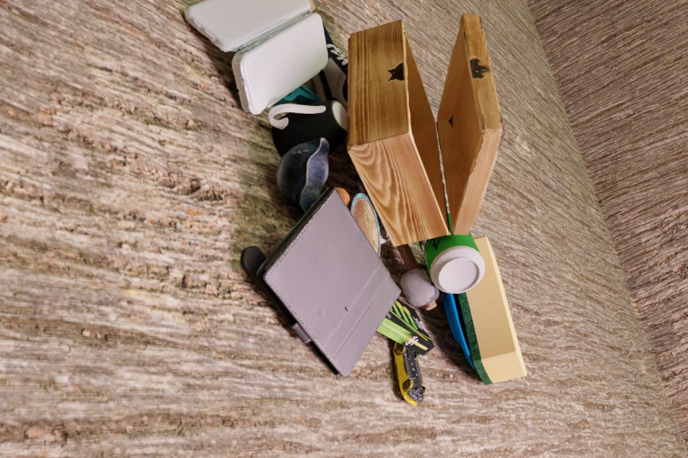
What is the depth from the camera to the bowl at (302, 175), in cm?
103.2
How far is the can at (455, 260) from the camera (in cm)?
120.1
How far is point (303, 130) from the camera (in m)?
1.03
